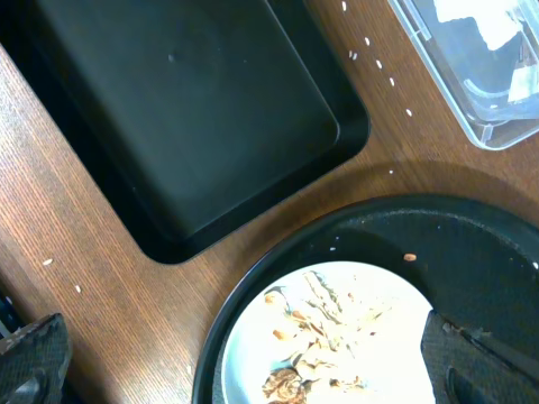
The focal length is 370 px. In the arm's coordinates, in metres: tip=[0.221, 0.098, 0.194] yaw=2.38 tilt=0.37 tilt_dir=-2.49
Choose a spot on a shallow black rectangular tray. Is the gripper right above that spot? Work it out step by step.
Shallow black rectangular tray: at (194, 90)
Spot straight below the gripper: (233, 224)
Gap right in the image: about -0.030 m
Gap up in the image: about 0.104 m
Image right, in the arm's axes = (cos(yaw), sin(yaw)) = (cos(2.38), sin(2.38)) = (-0.724, 0.690)
Image up, in the arm's axes = (-sin(yaw), cos(yaw)) = (-0.690, -0.724)
Move = gap right * image right + gap up * image up = -0.030 * (-0.724, 0.690) + 0.104 * (-0.690, -0.724) = (-0.050, -0.096) m
Goal = tip + move = (0.221, 0.098) + (-0.050, -0.096) = (0.171, 0.002) m
Distance to move = sqrt((-0.050)^2 + (-0.096)^2) = 0.108 m
Lined up (within 0.02 m)? 0.108 >= 0.02, so no
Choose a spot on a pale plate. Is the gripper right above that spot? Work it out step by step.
Pale plate: at (396, 377)
Spot straight below the gripper: (233, 224)
Gap right in the image: about 0.143 m
Gap up in the image: about -0.137 m
Image right, in the arm's axes = (cos(yaw), sin(yaw)) = (cos(2.38), sin(2.38)) = (-0.724, 0.690)
Image up, in the arm's axes = (-sin(yaw), cos(yaw)) = (-0.690, -0.724)
Move = gap right * image right + gap up * image up = 0.143 * (-0.724, 0.690) + (-0.137) * (-0.690, -0.724) = (-0.009, 0.198) m
Goal = tip + move = (0.221, 0.098) + (-0.009, 0.198) = (0.212, 0.296) m
Distance to move = sqrt((-0.009)^2 + 0.198^2) = 0.198 m
Lined up (within 0.02 m)? 0.198 >= 0.02, so no
